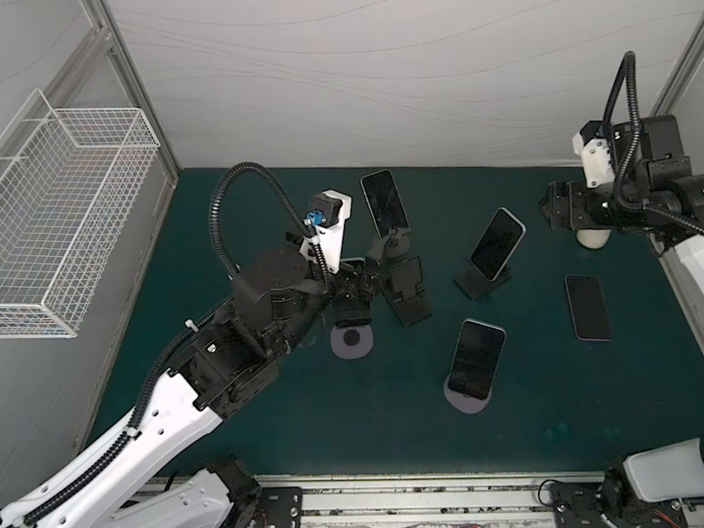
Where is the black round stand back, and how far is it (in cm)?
(394, 249), 109.2 cm
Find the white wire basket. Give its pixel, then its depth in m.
(23, 243), 0.696 m
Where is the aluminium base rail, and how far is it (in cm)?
(504, 513), 76.9 cm
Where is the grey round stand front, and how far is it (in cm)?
(471, 405), 85.4 cm
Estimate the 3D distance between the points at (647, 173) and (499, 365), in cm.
40.1
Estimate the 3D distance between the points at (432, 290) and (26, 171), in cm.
71.6
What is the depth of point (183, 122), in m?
1.158
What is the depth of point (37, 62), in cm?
78.3
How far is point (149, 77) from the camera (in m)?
1.056
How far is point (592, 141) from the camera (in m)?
0.646
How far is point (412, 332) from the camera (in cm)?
95.1
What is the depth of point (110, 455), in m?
0.424
